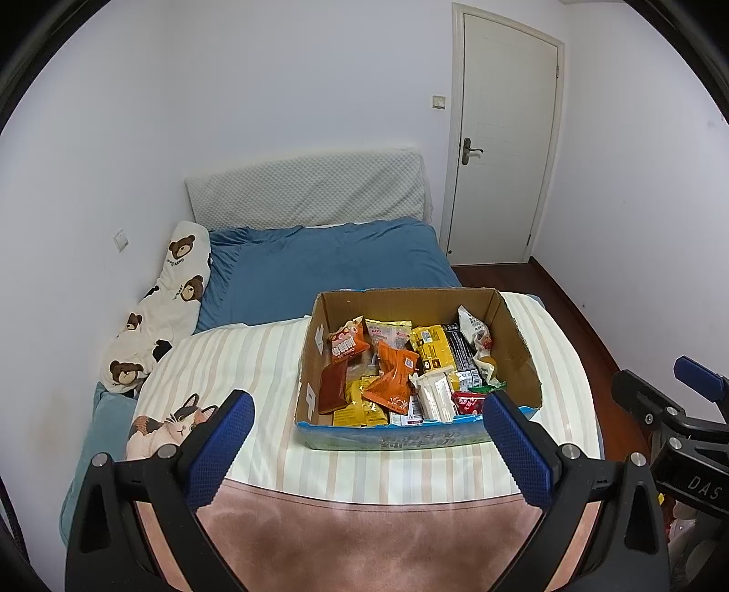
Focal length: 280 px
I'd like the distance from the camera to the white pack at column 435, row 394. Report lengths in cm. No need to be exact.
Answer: 39
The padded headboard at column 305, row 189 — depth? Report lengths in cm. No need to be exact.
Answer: 154
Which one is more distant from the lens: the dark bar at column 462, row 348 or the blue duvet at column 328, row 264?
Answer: blue duvet
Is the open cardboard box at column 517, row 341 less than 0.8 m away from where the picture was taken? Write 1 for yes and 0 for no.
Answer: 1
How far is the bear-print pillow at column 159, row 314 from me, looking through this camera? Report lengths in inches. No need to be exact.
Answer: 39
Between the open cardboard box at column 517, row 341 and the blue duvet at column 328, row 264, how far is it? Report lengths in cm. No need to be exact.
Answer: 109
